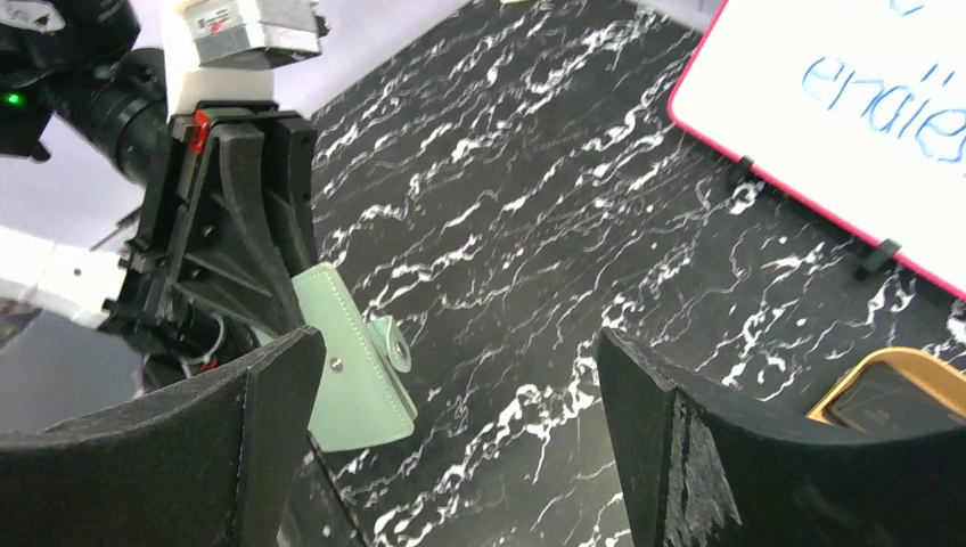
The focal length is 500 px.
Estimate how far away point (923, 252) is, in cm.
42.8
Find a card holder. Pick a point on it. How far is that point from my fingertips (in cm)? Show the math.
Where the fingertips would meet: pixel (457, 337), depth ≈ 14.9 cm
Card holder: pixel (348, 370), depth ≈ 27.0 cm
Forward = object depth − fingertip depth = 27.0 − 14.9 = 12.1 cm
Right of the fingertips ≈ -6.6 cm
Down from the fingertips ≈ 3.3 cm
Total distance = √(forward² + right² + down²) = √(12.1² + (-6.6)² + 3.3²) = 14.2 cm
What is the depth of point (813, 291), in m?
0.472
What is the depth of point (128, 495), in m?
0.065
